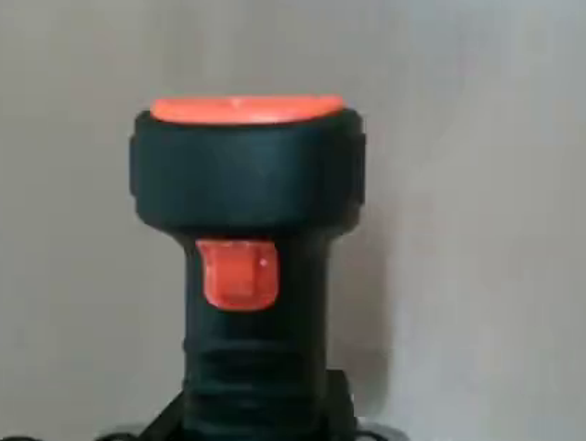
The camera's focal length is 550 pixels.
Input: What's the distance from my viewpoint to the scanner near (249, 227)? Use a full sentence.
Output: The camera is separated from the scanner near (249, 227) by 10.6 centimeters.
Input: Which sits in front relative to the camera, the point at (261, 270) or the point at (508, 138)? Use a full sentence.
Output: Depth-wise, of the point at (261, 270) and the point at (508, 138), the nearer is the point at (261, 270).
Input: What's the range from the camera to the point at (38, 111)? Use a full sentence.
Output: Relative to the camera, the point at (38, 111) sits at a depth of 24.5 centimeters.
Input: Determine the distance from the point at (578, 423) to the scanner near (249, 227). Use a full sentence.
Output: The distance from the point at (578, 423) to the scanner near (249, 227) is 20.5 centimeters.
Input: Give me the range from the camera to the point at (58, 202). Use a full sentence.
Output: The camera is separated from the point at (58, 202) by 25.3 centimeters.
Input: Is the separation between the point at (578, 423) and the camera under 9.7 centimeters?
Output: No.
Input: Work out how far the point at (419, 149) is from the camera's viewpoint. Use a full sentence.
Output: Along the camera's viewing axis, the point at (419, 149) is 22.2 centimeters out.
